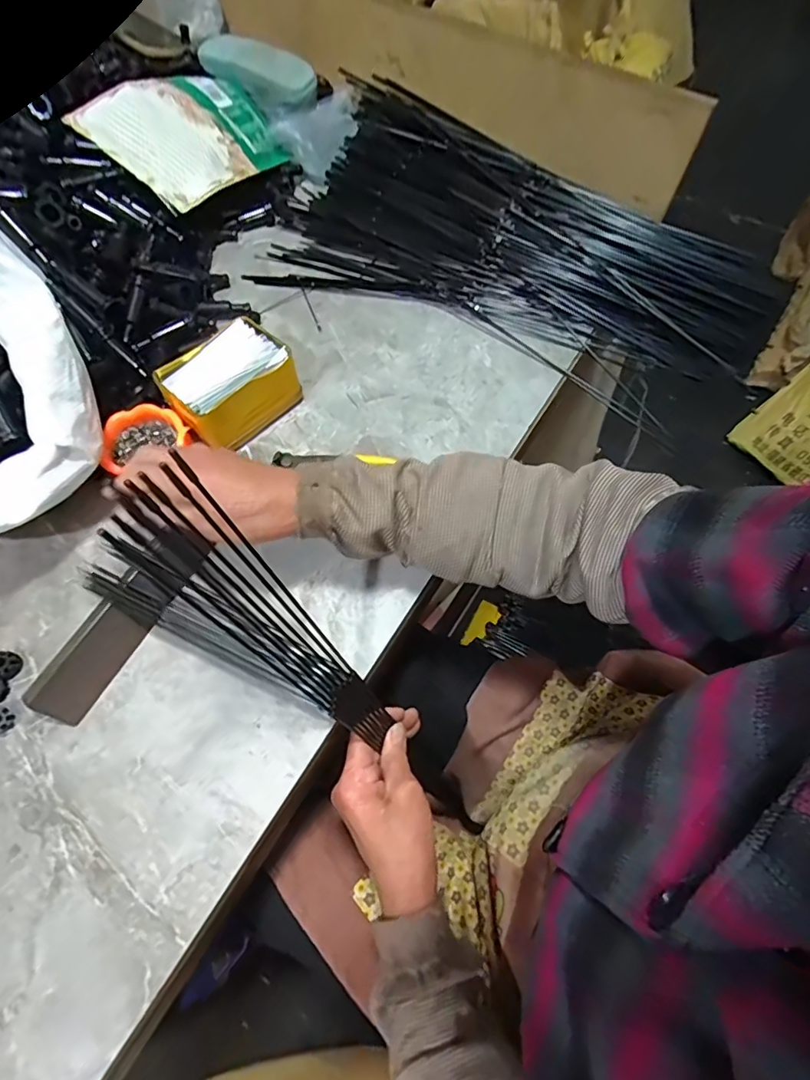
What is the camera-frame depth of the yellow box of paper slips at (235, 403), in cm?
48.2
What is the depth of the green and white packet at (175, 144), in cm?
60.8
